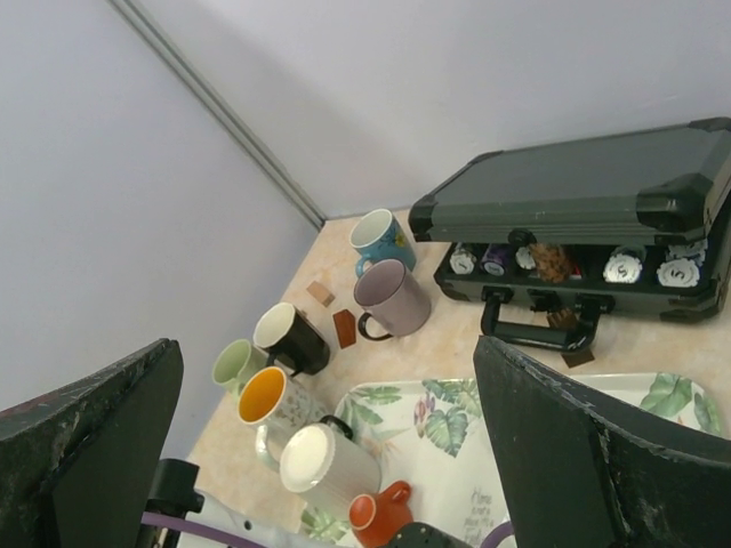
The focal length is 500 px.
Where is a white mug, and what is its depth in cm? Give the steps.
Location: (328, 468)
Edge pixels: (310, 502), (349, 439)
Size in pixels = sqrt((349 - 310)^2 + (502 - 439)^2) = 74 px
Physical size ≈ 8.2 cm
Distance = focal length * physical size / size in pixels = 500 * 8.2 / 74 = 55.4 cm
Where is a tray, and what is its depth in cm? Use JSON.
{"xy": [416, 421], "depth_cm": 63.2}
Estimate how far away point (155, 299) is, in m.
0.91
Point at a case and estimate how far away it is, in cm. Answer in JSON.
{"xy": [651, 188], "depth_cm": 45.1}
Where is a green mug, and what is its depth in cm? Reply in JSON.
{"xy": [241, 360], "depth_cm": 84.6}
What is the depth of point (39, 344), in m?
0.77
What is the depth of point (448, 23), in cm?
65.7
